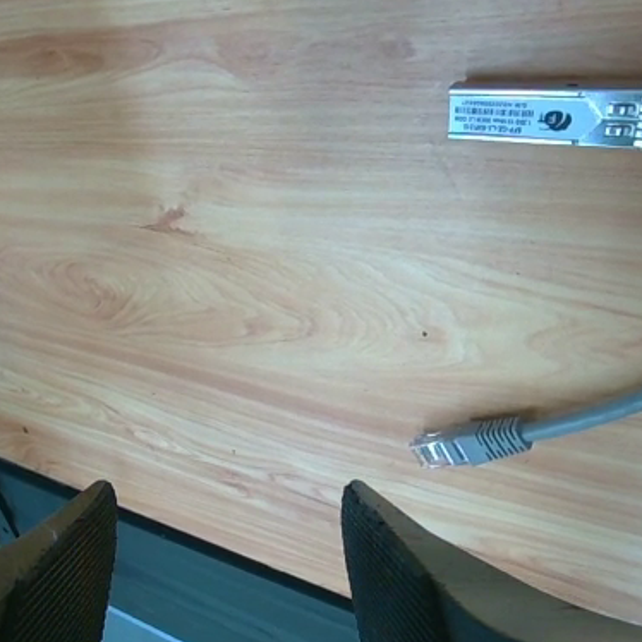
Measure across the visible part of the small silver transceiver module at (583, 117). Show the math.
Physical size ~ 1.3 cm
Edge pixels: (583, 88), (583, 145)
Size in pixels = 145 - 88 = 57 px
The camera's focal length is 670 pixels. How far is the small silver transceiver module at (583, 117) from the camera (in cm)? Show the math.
Distance = focal length * physical size / size in pixels = 670 * 1.3 / 57 = 15.3 cm
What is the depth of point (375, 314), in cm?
23.4
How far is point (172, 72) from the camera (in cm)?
22.1
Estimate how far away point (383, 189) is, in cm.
20.5
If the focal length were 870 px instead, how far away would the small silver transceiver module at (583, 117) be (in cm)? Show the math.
Distance = focal length * physical size / size in pixels = 870 * 1.3 / 57 = 19.8 cm
